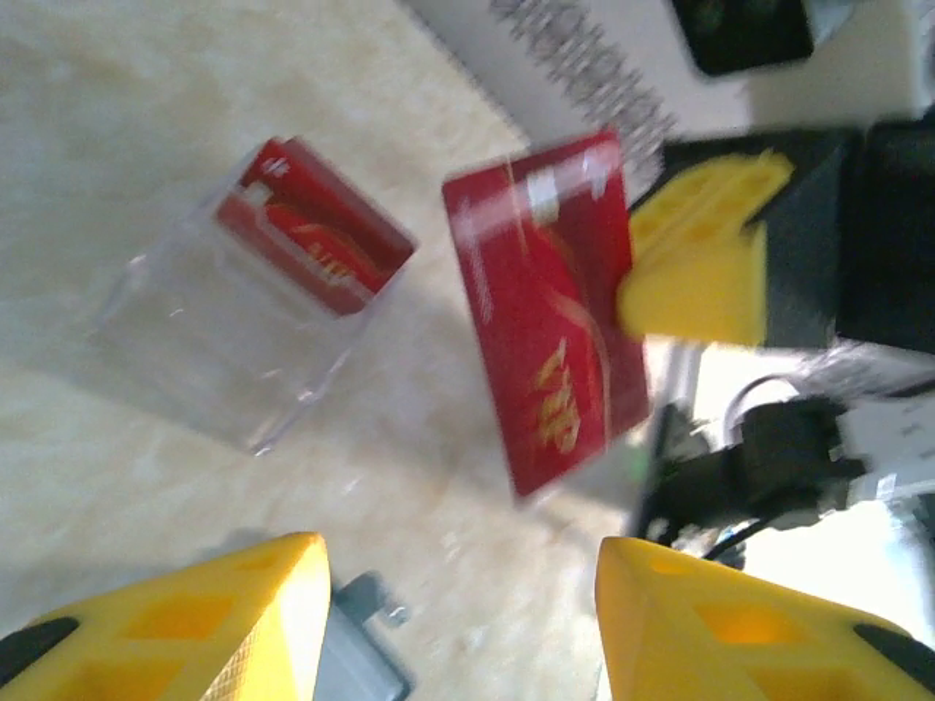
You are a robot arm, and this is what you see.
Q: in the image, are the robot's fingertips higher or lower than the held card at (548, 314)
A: Lower.
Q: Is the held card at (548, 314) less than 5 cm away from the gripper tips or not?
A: No.
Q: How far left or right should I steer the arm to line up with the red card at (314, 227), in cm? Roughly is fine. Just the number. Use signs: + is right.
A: -8
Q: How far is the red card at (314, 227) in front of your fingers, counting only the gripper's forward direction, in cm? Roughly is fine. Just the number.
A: 23
